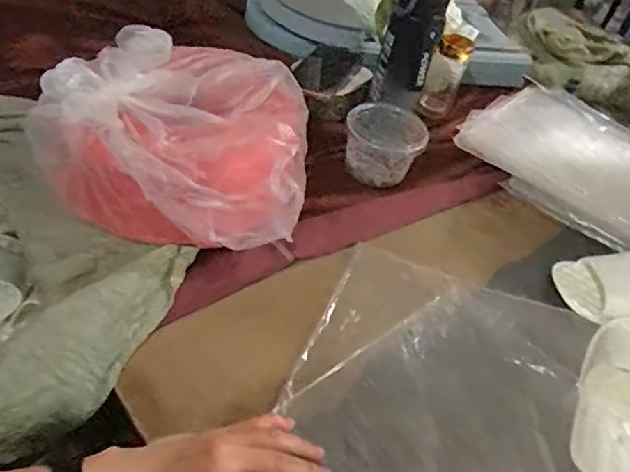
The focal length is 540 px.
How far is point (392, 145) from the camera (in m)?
0.757
